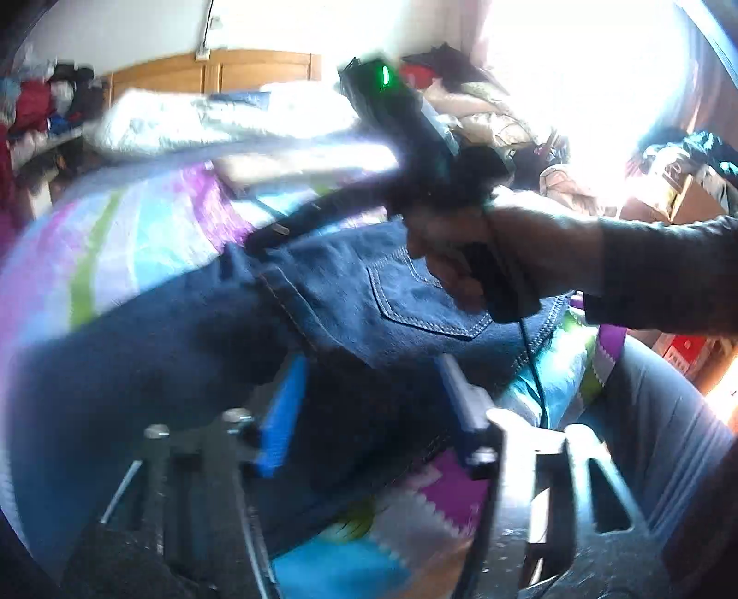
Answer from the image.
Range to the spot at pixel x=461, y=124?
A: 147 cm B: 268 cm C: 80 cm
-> A
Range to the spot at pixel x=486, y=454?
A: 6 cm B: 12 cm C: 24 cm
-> A
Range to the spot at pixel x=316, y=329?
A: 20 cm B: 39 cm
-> A
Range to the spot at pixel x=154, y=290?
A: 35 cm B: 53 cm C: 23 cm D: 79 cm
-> C
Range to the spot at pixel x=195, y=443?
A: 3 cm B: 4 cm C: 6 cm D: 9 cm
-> C
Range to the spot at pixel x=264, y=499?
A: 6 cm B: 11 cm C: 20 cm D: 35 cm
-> B
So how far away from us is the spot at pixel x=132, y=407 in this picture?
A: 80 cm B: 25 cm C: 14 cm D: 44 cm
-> C
